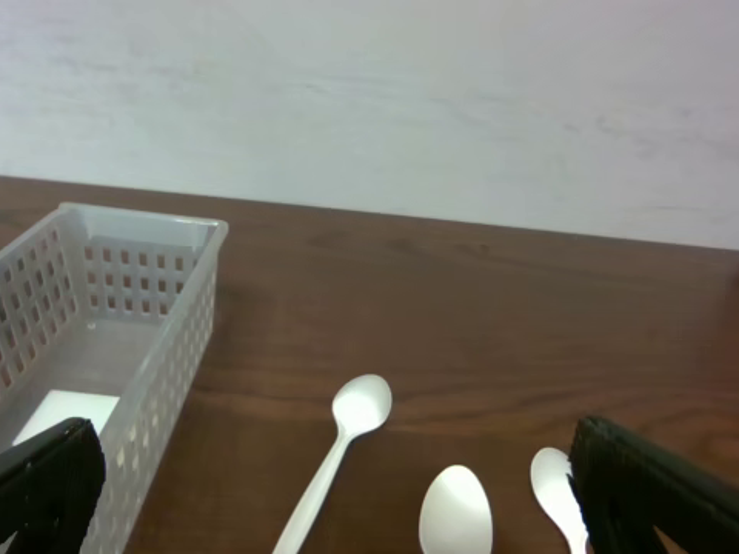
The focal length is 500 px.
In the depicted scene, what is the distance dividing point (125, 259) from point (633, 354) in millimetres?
419

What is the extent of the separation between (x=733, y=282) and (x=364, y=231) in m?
0.424

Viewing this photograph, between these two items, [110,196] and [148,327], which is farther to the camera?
[110,196]

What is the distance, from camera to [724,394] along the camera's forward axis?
16.41 inches

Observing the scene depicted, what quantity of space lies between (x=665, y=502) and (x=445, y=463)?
25.2 centimetres

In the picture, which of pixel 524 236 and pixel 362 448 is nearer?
pixel 362 448

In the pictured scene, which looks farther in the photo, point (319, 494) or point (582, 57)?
point (582, 57)

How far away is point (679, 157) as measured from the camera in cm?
61.4

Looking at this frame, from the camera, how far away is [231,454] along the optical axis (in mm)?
289

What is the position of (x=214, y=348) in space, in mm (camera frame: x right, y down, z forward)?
(-116, 54, 367)

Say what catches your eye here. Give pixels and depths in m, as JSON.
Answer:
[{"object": "spoon", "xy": [347, 439], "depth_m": 0.311}, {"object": "white basket", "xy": [25, 330], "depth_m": 0.320}]

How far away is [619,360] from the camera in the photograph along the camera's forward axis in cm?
43.4

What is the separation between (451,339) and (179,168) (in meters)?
0.381

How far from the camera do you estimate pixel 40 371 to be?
1.032 ft

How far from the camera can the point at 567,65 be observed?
0.551 m

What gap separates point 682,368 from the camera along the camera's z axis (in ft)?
1.436

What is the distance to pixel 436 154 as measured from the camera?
59.3 cm

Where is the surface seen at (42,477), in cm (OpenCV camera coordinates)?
(-5.1, 3.1, 7.3)
